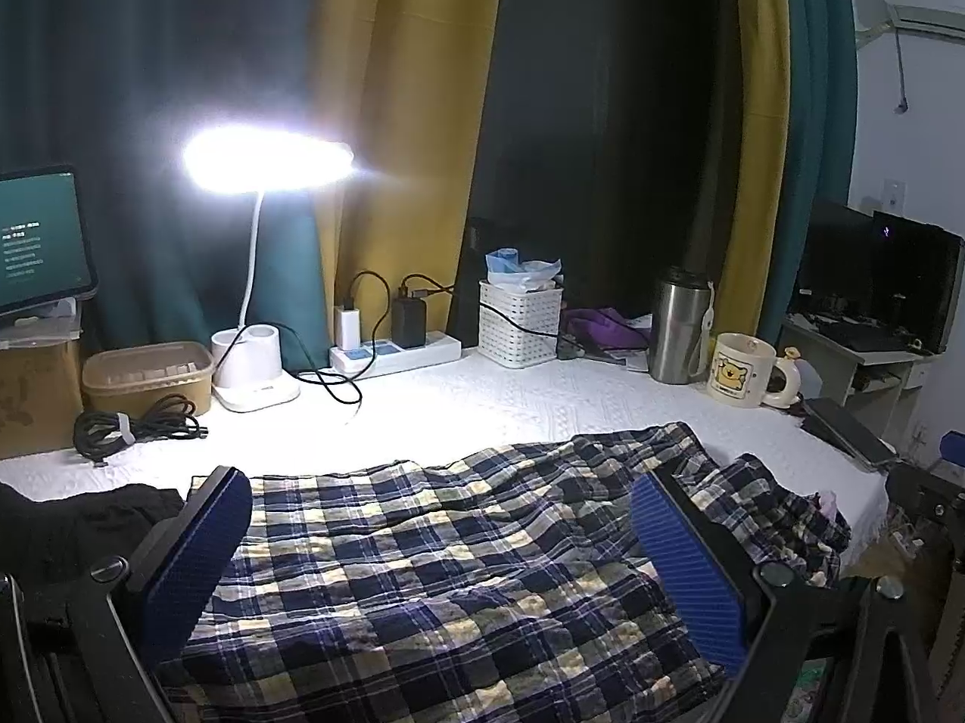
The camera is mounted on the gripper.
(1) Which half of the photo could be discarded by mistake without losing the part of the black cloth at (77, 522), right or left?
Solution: right
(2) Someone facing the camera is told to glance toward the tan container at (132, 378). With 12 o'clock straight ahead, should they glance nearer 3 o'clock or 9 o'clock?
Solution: 3 o'clock
